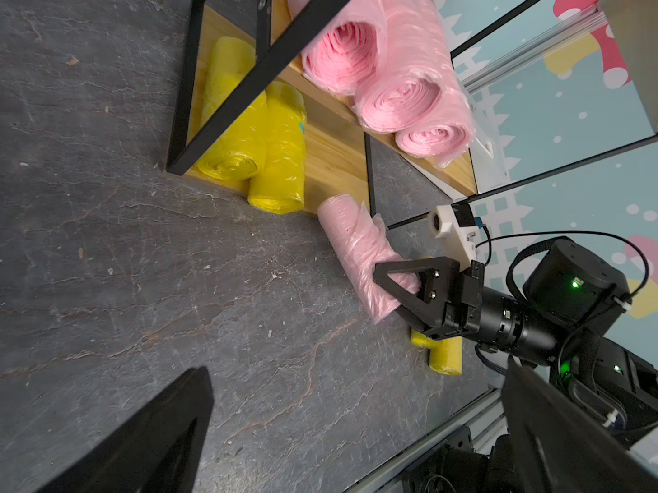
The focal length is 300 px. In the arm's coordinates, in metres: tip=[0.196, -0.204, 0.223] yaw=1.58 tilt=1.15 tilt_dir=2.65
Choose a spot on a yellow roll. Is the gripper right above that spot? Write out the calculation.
Yellow roll: pixel (277, 186)
Spot straight below the gripper: (145, 381)
Error right in the image ≈ 0.058 m
Error up in the image ≈ 0.161 m
Image right, in the arm's axes = (cos(yaw), sin(yaw)) = (cos(1.58), sin(1.58)) = (-0.009, 1.000)
Image up, in the arm's axes = (-sin(yaw), cos(yaw)) = (-1.000, -0.009)
Move = error right × image right + error up × image up = 0.058 × (-0.009, 1.000) + 0.161 × (-1.000, -0.009) = (-0.162, 0.057) m
Target = tip + move = (0.196, -0.204) + (-0.162, 0.057) = (0.034, -0.147) m
Length of the move = √((-0.162)² + 0.057²) = 0.172 m
Lined up (within 0.02 m)? 0.172 ≥ 0.02, so no
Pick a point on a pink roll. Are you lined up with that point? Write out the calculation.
Pink roll: pixel (356, 231)
Spot straight below the gripper: (145, 381)
Error right in the image ≈ 0.141 m
Error up in the image ≈ 0.135 m
Image right, in the arm's axes = (cos(yaw), sin(yaw)) = (cos(1.58), sin(1.58)) = (-0.009, 1.000)
Image up, in the arm's axes = (-sin(yaw), cos(yaw)) = (-1.000, -0.009)
Move = error right × image right + error up × image up = 0.141 × (-0.009, 1.000) + 0.135 × (-1.000, -0.009) = (-0.136, 0.140) m
Target = tip + move = (0.196, -0.204) + (-0.136, 0.140) = (0.060, -0.064) m
Length of the move = √((-0.136)² + 0.140²) = 0.195 m
Lined up (within 0.02 m)? 0.195 ≥ 0.02, so no
